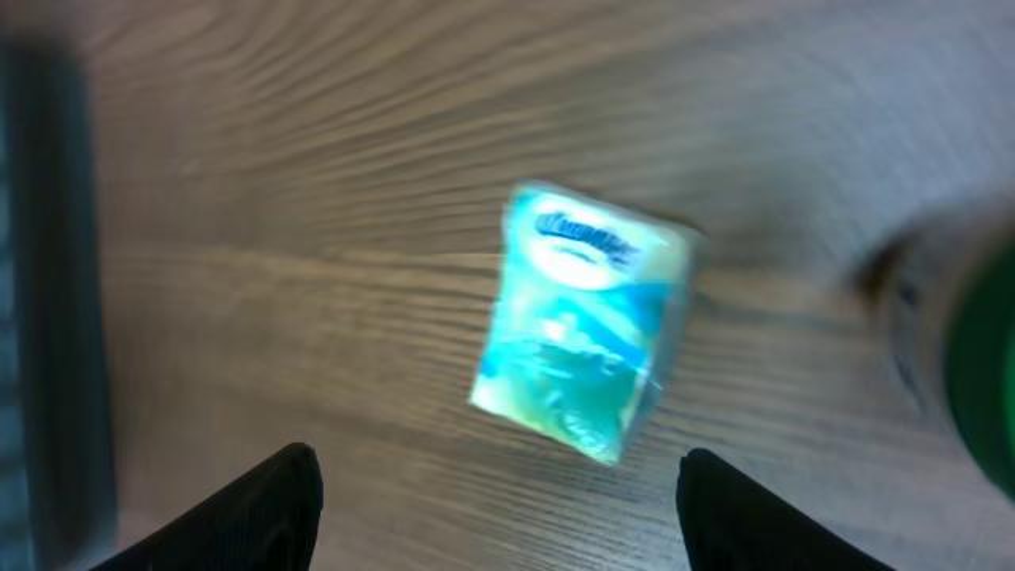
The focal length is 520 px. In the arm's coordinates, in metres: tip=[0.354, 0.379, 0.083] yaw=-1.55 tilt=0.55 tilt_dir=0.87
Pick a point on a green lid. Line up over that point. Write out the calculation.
Green lid: at (980, 333)
Going straight down, the gripper lands at: (589, 390)
Gap right in the image ~ 0.097 m
Gap up in the image ~ 0.020 m
Image right, in the arm's axes = (cos(yaw), sin(yaw)) = (cos(-1.55), sin(-1.55)) = (0.021, -1.000)
Image up, in the arm's axes = (-sin(yaw), cos(yaw)) = (1.000, 0.021)
Move = gap right * image right + gap up * image up = 0.097 * (0.021, -1.000) + 0.020 * (1.000, 0.021) = (0.022, -0.097) m
New position = tip + move = (0.354, 0.379) + (0.022, -0.097) = (0.376, 0.282) m
Length of the move = sqrt(0.022**2 + (-0.097)**2) = 0.099 m
Lined up before the move (within 0.02 m)? 0.099 >= 0.02, so no
